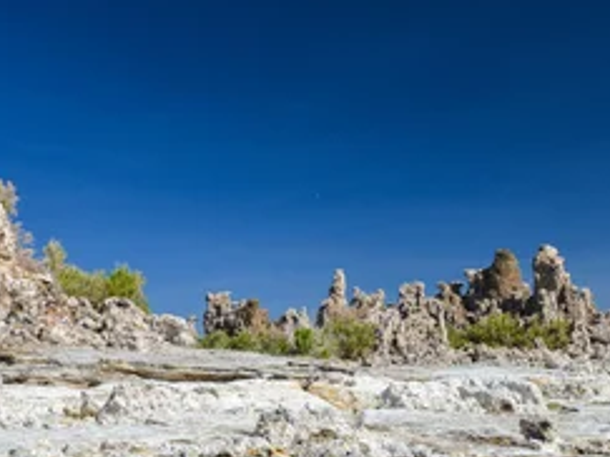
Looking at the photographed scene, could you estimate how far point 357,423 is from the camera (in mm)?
14683

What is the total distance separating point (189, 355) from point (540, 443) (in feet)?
46.5

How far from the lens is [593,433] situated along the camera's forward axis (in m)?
14.9

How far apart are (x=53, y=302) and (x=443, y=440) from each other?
58.6 ft

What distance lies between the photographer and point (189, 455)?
35.3 feet

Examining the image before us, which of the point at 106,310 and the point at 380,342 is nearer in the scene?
the point at 106,310

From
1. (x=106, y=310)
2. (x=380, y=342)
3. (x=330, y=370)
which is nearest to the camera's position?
(x=330, y=370)

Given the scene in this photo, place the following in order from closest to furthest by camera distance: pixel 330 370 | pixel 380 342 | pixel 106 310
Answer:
pixel 330 370 → pixel 106 310 → pixel 380 342

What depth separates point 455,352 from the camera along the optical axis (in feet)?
136

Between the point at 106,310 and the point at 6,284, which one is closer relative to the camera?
the point at 6,284

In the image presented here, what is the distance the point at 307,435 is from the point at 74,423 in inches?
169

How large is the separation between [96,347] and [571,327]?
36807 millimetres

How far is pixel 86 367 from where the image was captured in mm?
20081

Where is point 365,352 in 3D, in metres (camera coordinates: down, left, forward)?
(5.56, -2.62, 38.32)

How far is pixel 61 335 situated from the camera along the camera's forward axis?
25.2 m

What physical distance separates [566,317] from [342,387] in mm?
39539

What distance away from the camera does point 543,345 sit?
49.4 m

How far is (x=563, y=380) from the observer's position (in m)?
26.5

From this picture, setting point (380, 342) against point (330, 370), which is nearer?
point (330, 370)

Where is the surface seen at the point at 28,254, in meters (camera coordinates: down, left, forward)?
(1.19, 12.53, 37.99)

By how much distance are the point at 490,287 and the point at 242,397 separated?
43.9 m

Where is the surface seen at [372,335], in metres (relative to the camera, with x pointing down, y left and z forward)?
(5.06, -3.12, 40.66)

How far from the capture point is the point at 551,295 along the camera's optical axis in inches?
2198
